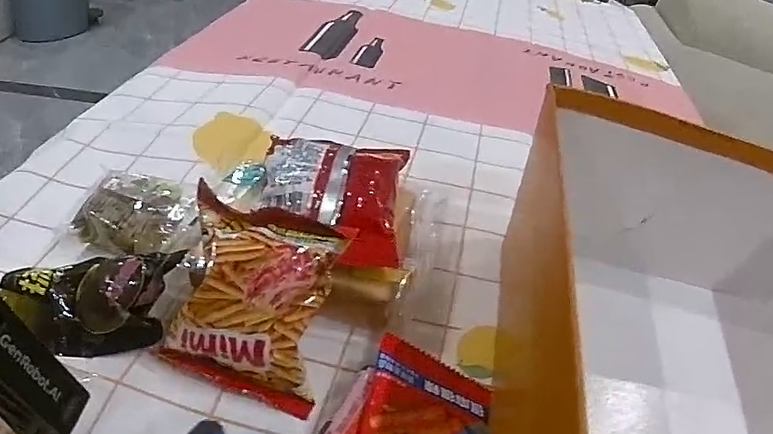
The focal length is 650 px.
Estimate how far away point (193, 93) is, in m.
0.54
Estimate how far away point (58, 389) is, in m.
0.20
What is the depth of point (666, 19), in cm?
108.6
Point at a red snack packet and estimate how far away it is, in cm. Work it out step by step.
Location: (337, 185)
Endpoints: (262, 194), (394, 210)
Size in pixels = √((394 − 262)² + (210 − 194)²) = 133 px
True size ≈ 7.2 cm
Depth = focal length × true size / size in pixels = 650 × 7.2 / 133 = 35.2 cm
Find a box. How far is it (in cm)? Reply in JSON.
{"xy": [705, 302], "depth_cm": 38.6}
